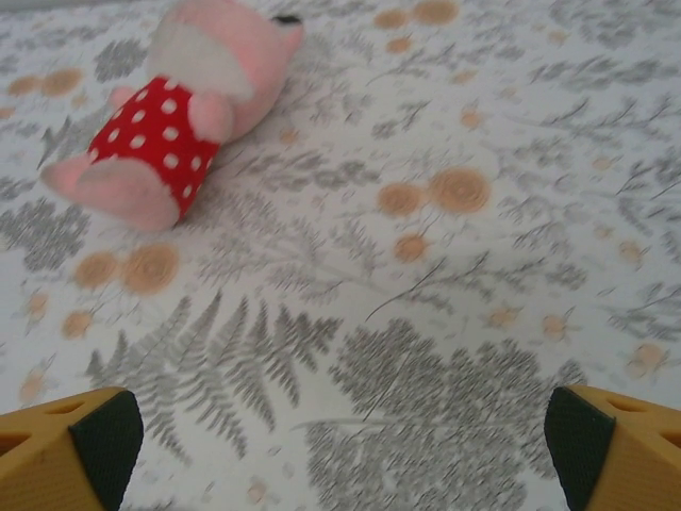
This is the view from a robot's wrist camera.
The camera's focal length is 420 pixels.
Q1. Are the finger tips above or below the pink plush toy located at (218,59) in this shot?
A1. In the shot, the finger tips are below the pink plush toy located at (218,59).

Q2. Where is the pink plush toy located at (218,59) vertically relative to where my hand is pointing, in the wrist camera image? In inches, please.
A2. About 2.6 inches up.

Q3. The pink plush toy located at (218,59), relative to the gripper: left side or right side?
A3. Left, I think.

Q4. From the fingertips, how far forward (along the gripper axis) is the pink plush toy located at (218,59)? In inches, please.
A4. 8.8 inches along the approach axis.

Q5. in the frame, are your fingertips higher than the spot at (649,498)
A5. Yes.

